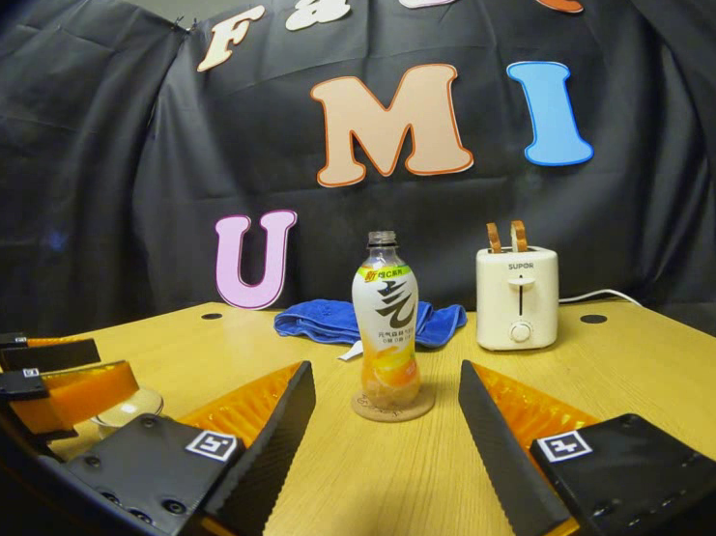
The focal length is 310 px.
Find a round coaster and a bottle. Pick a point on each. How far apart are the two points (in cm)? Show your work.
Round coaster: at (408, 412), depth ≈ 28.2 cm
Bottle: at (382, 287), depth ≈ 28.1 cm
Difference across the image ≈ 16.4 cm
Depth difference = 28.2 − 28.1 = 0.1 cm
Total distance = √(difference across the image² + depth difference²) = √(16.4² + 0.1²) = 16.4 cm
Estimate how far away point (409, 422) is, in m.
0.268
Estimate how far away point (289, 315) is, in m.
0.587
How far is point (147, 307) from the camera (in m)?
0.795
